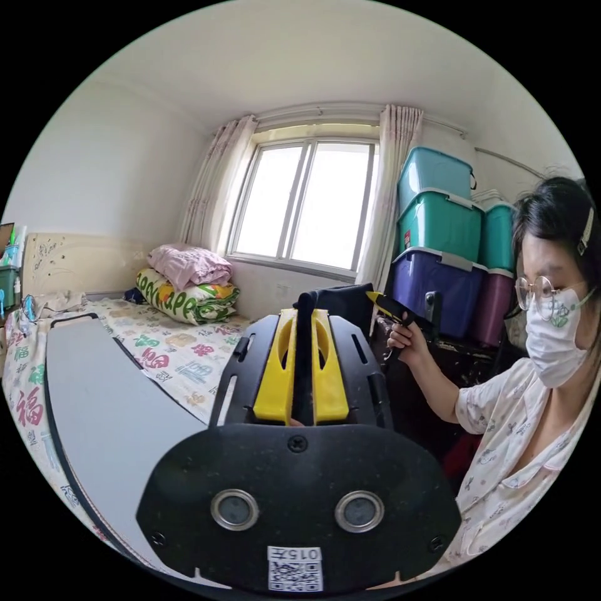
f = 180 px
How far does the point at [238, 246] lie from the point of view of this shot?
1.94 meters.
quick q: the point at [279, 148] under 0.65 meters from the cam?
No.
how much behind the point at [307, 285] is the point at [240, 242]
0.48 meters.
Camera distance of the point at [364, 404]?
0.06 meters.
